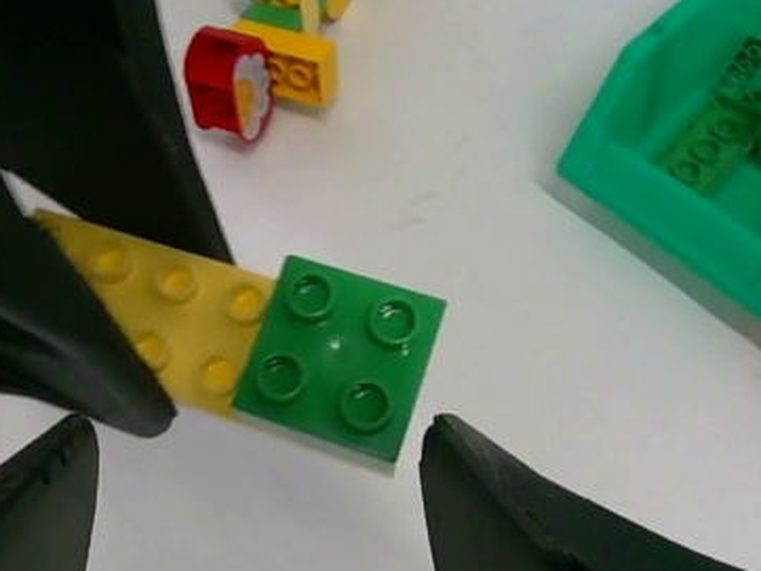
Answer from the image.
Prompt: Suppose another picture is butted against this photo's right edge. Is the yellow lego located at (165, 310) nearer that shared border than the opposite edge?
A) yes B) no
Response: B)

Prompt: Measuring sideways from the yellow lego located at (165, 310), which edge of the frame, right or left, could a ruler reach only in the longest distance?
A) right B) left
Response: A)

